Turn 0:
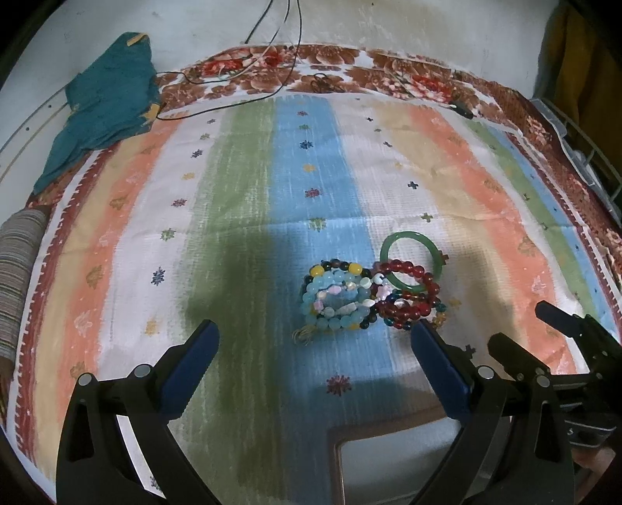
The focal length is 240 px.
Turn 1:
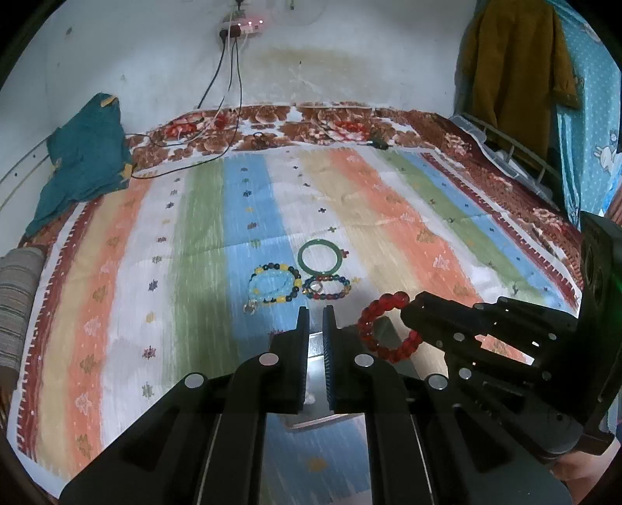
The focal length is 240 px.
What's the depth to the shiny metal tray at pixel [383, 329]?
9.8 inches.
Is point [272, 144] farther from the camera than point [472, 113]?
No.
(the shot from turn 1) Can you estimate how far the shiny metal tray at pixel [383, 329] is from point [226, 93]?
39.3 inches.
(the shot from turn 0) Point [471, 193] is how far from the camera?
12.7 inches.
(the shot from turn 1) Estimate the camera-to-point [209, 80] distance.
27.1 inches.
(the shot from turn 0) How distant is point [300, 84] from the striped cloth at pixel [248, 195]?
17.4 inches.
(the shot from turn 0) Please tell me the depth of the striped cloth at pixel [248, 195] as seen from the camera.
11.8 inches.
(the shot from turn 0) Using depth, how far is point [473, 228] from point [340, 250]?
7.8 inches.
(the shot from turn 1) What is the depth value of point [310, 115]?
32.8 inches.
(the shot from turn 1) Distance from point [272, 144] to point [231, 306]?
23.7 inches.
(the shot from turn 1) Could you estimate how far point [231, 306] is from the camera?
12.7 inches.
